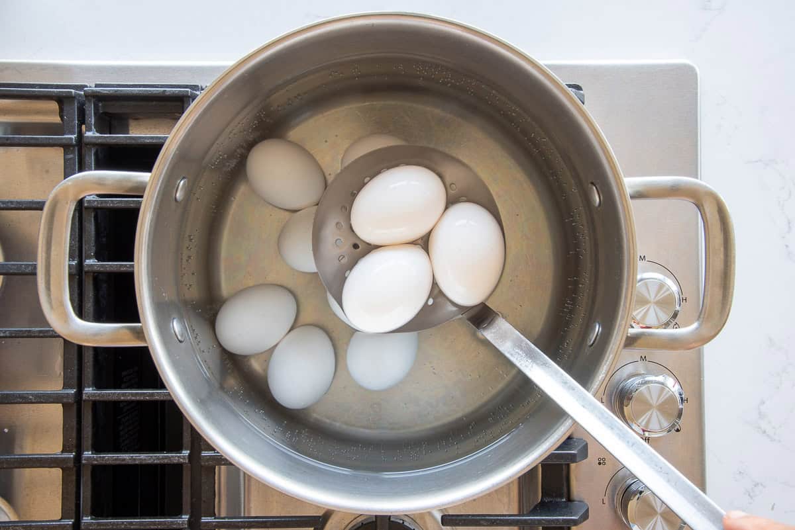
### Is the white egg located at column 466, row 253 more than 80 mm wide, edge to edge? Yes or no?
no

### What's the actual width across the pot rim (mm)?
246 mm

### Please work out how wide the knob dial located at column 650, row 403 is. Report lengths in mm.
42 mm

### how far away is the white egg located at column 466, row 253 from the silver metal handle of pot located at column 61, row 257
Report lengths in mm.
216 mm

